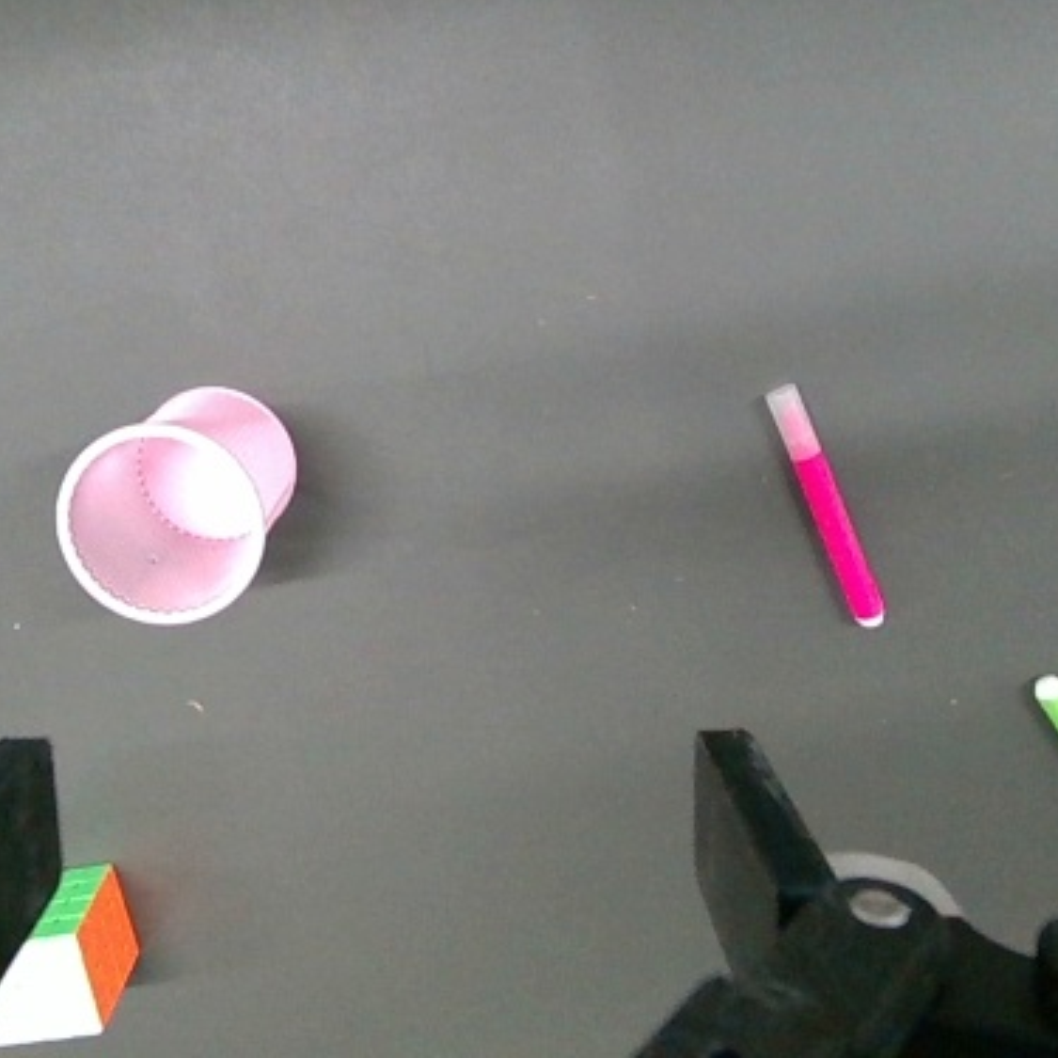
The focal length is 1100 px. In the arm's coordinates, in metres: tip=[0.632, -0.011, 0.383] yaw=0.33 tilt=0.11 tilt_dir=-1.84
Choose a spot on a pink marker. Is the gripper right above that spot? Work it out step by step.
Pink marker: pixel (864, 593)
Where the gripper would land: (475, 382)
Offset right in the image ≈ 0.191 m
Offset up in the image ≈ -0.106 m
Image right, in the arm's axes = (cos(yaw), sin(yaw)) = (cos(0.33), sin(0.33)) = (0.946, 0.324)
Image up, in the arm's axes = (-sin(yaw), cos(yaw)) = (-0.324, 0.946)
Move = offset right · image right + offset up · image up = 0.191 · (0.946, 0.324) + (-0.106) · (-0.324, 0.946) = (0.215, -0.038) m
New position = tip + move = (0.632, -0.011) + (0.215, -0.038) = (0.847, -0.049) m
Distance to move = √(0.215² + (-0.038)²) = 0.218 m
Lined up (within 0.02 m)? 0.218 ≥ 0.02, so no
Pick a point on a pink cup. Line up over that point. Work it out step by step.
Pink cup: pixel (173, 500)
Where the gripper would land: (475, 382)
Offset right in the image ≈ -0.147 m
Offset up in the image ≈ -0.053 m
Image right, in the arm's axes = (cos(yaw), sin(yaw)) = (cos(0.33), sin(0.33)) = (0.946, 0.324)
Image up, in the arm's axes = (-sin(yaw), cos(yaw)) = (-0.324, 0.946)
Move = offset right · image right + offset up · image up = -0.147 · (0.946, 0.324) + (-0.053) · (-0.324, 0.946) = (-0.122, -0.098) m
New position = tip + move = (0.632, -0.011) + (-0.122, -0.098) = (0.510, -0.109) m
Distance to move = √((-0.122)² + (-0.098)²) = 0.156 m
Lined up already (within 0.02 m)? 0.156 ≥ 0.02, so no
